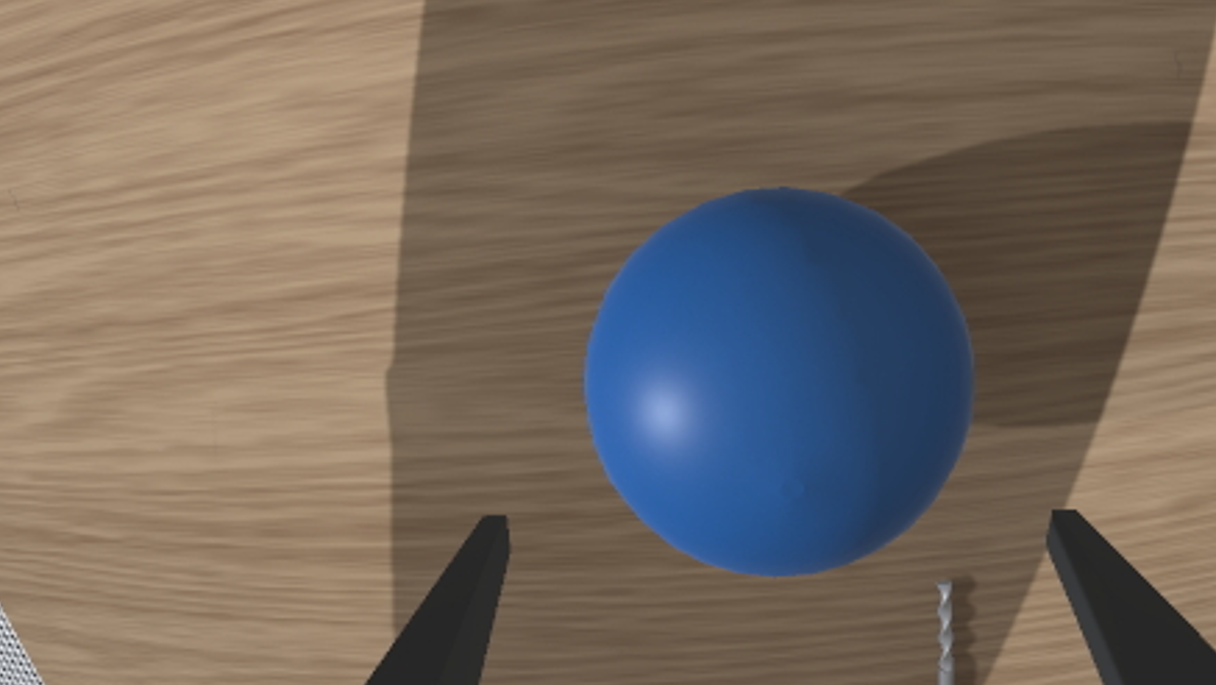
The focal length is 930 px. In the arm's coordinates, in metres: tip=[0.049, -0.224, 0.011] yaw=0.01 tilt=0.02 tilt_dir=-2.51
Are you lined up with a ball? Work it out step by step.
Ball: at (780, 382)
Where the gripper would land: (776, 442)
Error right in the picture ~ 0.000 m
Error up in the picture ~ 0.008 m
Picture right, in the arm's axes = (cos(yaw), sin(yaw)) = (cos(0.01), sin(0.01)) = (1.000, 0.010)
Picture up, in the arm's axes = (-sin(yaw), cos(yaw)) = (-0.010, 1.000)
Move = error right * picture right + error up * picture up = 0.000 * (1.000, 0.010) + 0.008 * (-0.010, 1.000) = (0.000, 0.008) m
Goal = tip + move = (0.049, -0.224) + (0.000, 0.008) = (0.049, -0.216) m
Distance to move = sqrt(0.000**2 + 0.008**2) = 0.008 m
Lined up (within 0.02 m)? 0.008 < 0.02, so yes
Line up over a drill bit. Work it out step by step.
Drill bit: at (947, 658)
Where the gripper would land: (776, 442)
Error right in the picture ~ 0.052 m
Error up in the picture ~ -0.103 m
Picture right, in the arm's axes = (cos(yaw), sin(yaw)) = (cos(0.01), sin(0.01)) = (1.000, 0.010)
Picture up, in the arm's axes = (-sin(yaw), cos(yaw)) = (-0.010, 1.000)
Move = error right * picture right + error up * picture up = 0.052 * (1.000, 0.010) + (-0.103) * (-0.010, 1.000) = (0.053, -0.102) m
Goal = tip + move = (0.049, -0.224) + (0.053, -0.102) = (0.102, -0.326) m
Distance to move = sqrt(0.053**2 + (-0.102)**2) = 0.115 m
Lined up already (within 0.02 m)? 0.115 >= 0.02, so no
